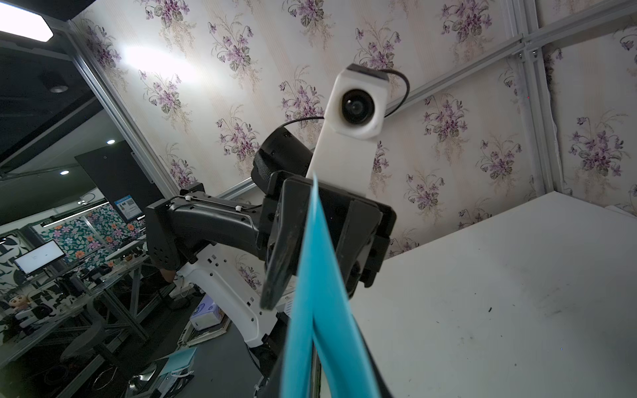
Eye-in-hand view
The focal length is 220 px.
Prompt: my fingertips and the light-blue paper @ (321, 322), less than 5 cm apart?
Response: yes

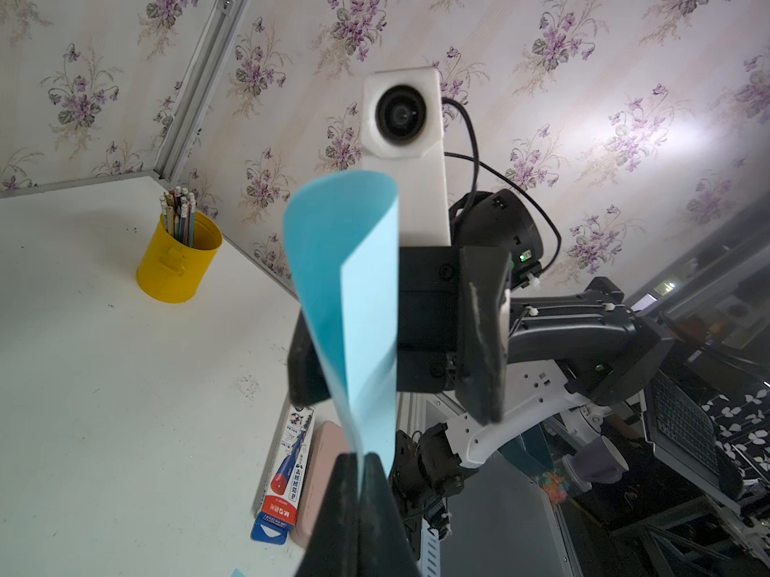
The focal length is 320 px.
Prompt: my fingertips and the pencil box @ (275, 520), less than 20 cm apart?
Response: no

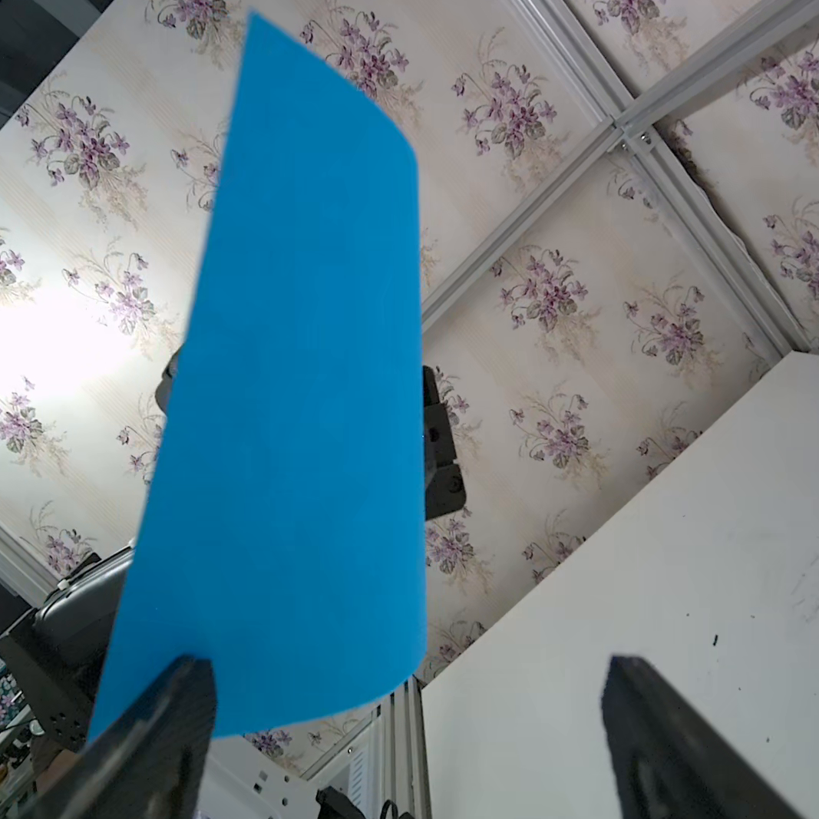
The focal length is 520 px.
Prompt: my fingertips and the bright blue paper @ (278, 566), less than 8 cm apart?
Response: yes

